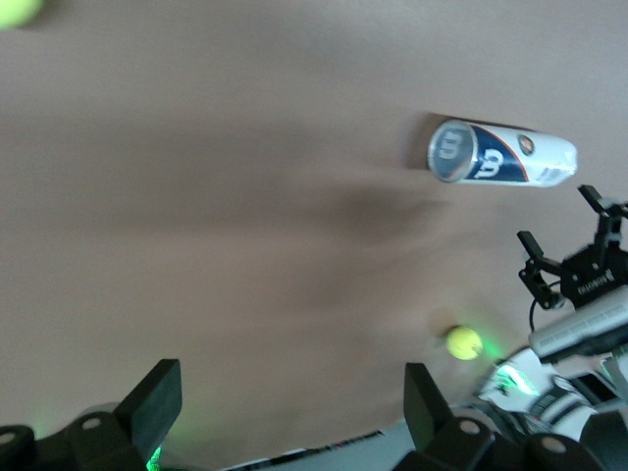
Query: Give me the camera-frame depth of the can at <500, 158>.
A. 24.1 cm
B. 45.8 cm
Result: B.
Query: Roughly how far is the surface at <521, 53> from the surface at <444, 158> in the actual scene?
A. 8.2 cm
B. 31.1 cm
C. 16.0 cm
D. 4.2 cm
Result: C.
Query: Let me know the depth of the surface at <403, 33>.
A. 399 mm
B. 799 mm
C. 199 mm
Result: A.
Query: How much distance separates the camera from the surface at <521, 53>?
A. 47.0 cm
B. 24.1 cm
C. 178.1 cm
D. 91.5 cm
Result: A.
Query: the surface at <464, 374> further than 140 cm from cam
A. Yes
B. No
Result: B.
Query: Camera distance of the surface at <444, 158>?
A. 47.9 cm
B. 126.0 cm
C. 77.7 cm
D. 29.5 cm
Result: A.
